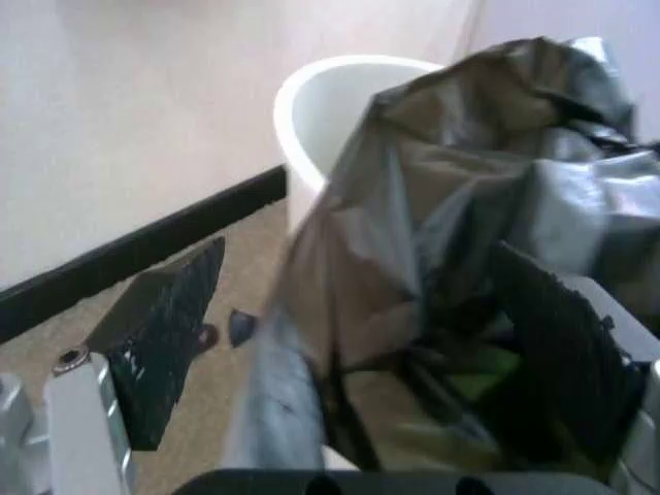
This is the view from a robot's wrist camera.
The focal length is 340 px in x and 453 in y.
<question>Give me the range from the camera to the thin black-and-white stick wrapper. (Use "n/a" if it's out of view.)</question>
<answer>n/a</answer>
<question>Compared with point <41, 289>, is the trash bin farther from the camera? (Use "n/a" if it's out of view.)</question>
<answer>No</answer>
